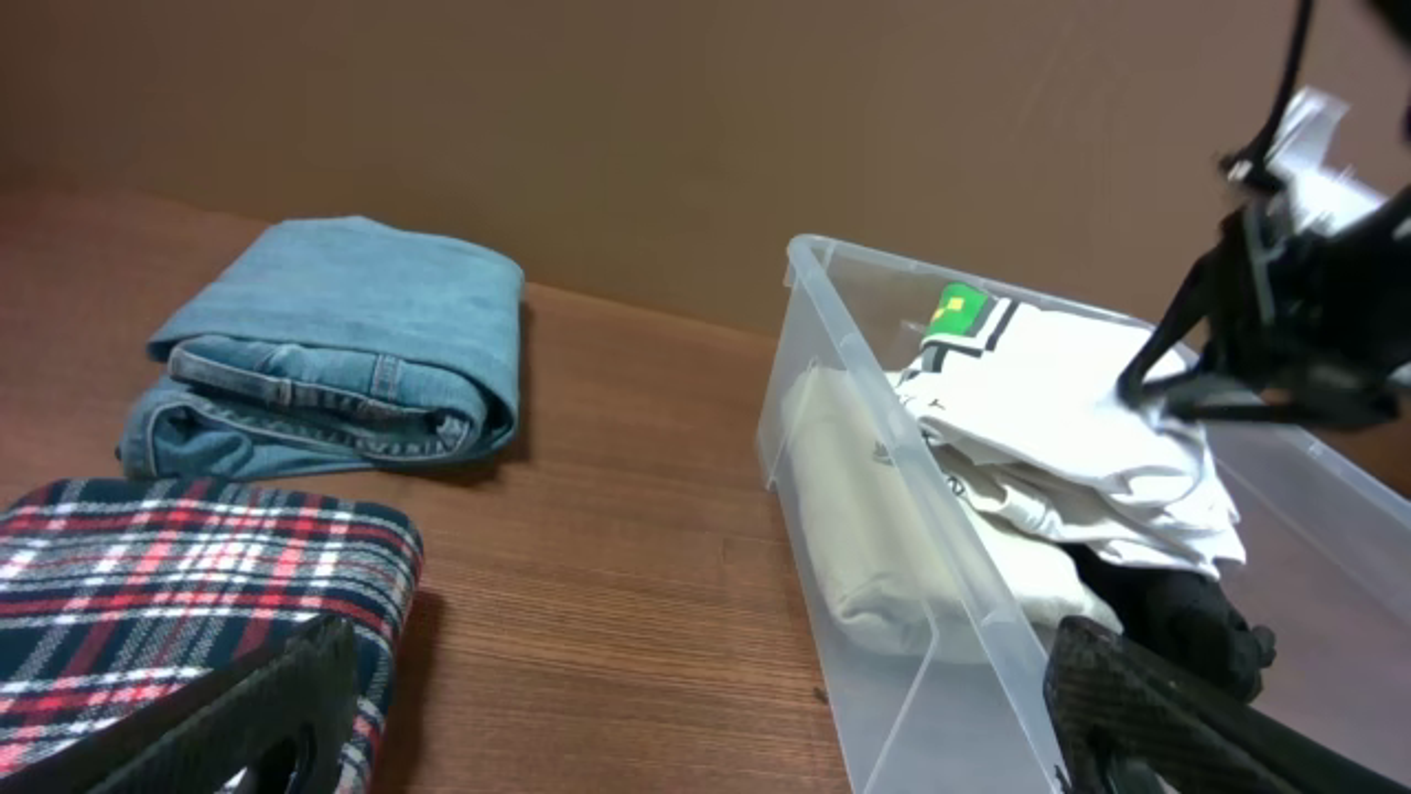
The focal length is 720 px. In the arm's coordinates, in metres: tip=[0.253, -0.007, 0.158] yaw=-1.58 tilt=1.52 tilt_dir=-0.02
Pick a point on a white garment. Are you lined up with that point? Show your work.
White garment: pixel (874, 554)
Going straight down, the gripper lands: below the picture
Gap right in the picture ~ 0.097 m
Gap up in the picture ~ 0.156 m
Picture right, in the arm's axes = (cos(yaw), sin(yaw)) = (cos(-1.58), sin(-1.58)) = (-0.009, -1.000)
Picture up, in the arm's axes = (-sin(yaw), cos(yaw)) = (1.000, -0.009)
Move = gap right * picture right + gap up * picture up = 0.097 * (-0.009, -1.000) + 0.156 * (1.000, -0.009) = (0.155, -0.098) m
Goal = tip + move = (0.253, -0.007) + (0.155, -0.098) = (0.408, -0.105) m
Length of the move = sqrt(0.155**2 + (-0.098)**2) = 0.183 m
Lined up (within 0.02 m)? 0.183 >= 0.02, so no
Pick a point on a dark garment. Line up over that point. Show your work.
Dark garment: pixel (1173, 607)
Going straight down, the gripper lands: below the picture
Gap right in the picture ~ 0.237 m
Gap up in the picture ~ 0.160 m
Picture right, in the arm's axes = (cos(yaw), sin(yaw)) = (cos(-1.58), sin(-1.58)) = (-0.009, -1.000)
Picture up, in the arm's axes = (-sin(yaw), cos(yaw)) = (1.000, -0.009)
Move = gap right * picture right + gap up * picture up = 0.237 * (-0.009, -1.000) + 0.160 * (1.000, -0.009) = (0.158, -0.238) m
Goal = tip + move = (0.253, -0.007) + (0.158, -0.238) = (0.411, -0.245) m
Length of the move = sqrt(0.158**2 + (-0.238)**2) = 0.286 m
Lined up before moving (within 0.02 m)? 0.286 >= 0.02, so no
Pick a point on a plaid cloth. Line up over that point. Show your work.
Plaid cloth: pixel (168, 572)
Going straight down, the gripper lands: below the picture
Gap right in the picture ~ -0.143 m
Gap up in the picture ~ 0.103 m
Picture right, in the arm's axes = (cos(yaw), sin(yaw)) = (cos(-1.58), sin(-1.58)) = (-0.009, -1.000)
Picture up, in the arm's axes = (-sin(yaw), cos(yaw)) = (1.000, -0.009)
Move = gap right * picture right + gap up * picture up = -0.143 * (-0.009, -1.000) + 0.103 * (1.000, -0.009) = (0.104, 0.142) m
Goal = tip + move = (0.253, -0.007) + (0.104, 0.142) = (0.357, 0.135) m
Length of the move = sqrt(0.104**2 + 0.142**2) = 0.176 m
Lined up before moving (within 0.02 m)? 0.176 >= 0.02, so no
